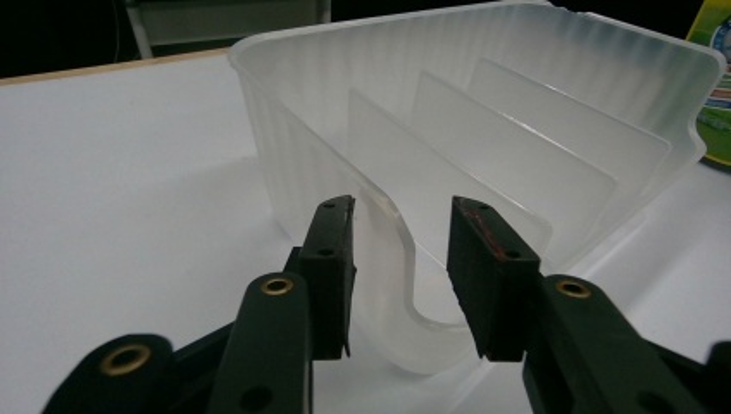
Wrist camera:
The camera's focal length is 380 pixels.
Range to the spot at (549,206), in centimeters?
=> 20.3cm
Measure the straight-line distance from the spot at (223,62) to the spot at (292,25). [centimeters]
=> 147.1cm
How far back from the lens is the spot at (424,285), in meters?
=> 0.188m
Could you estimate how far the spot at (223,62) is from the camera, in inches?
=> 14.3in
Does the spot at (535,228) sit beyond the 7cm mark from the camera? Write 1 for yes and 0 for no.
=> 1
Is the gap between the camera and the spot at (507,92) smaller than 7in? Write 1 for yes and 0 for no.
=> 0
